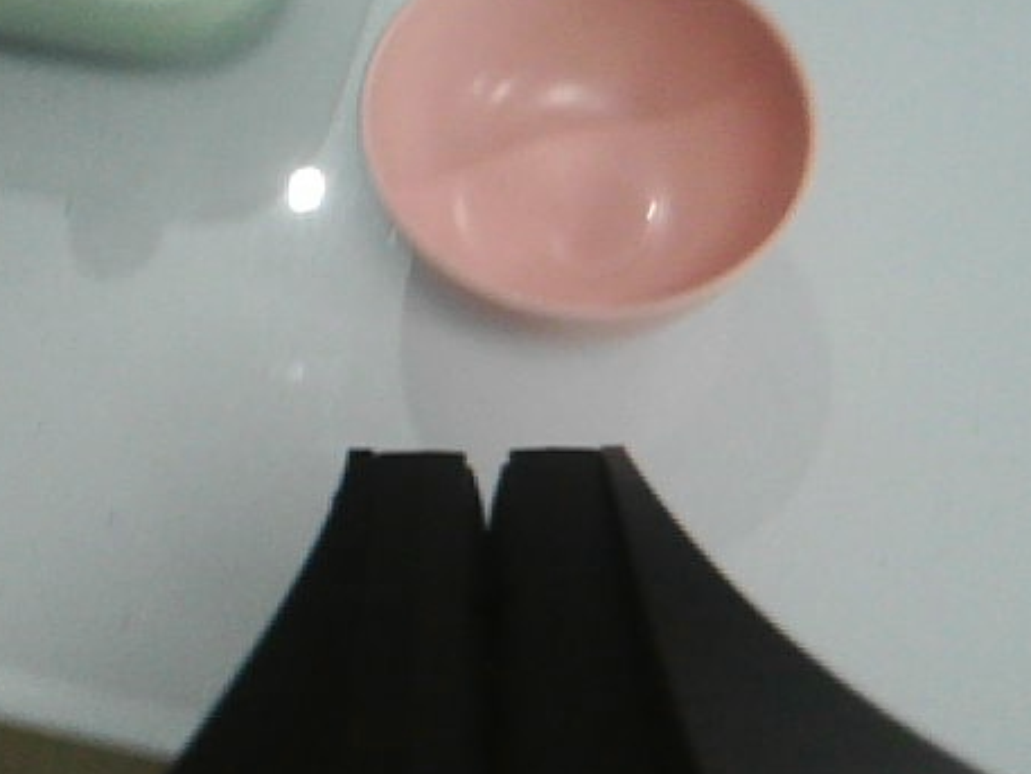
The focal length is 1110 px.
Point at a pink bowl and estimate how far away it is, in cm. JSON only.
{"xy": [592, 122], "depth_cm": 38.6}
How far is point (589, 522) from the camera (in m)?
0.105
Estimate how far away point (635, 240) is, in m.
0.364
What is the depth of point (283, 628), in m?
0.093
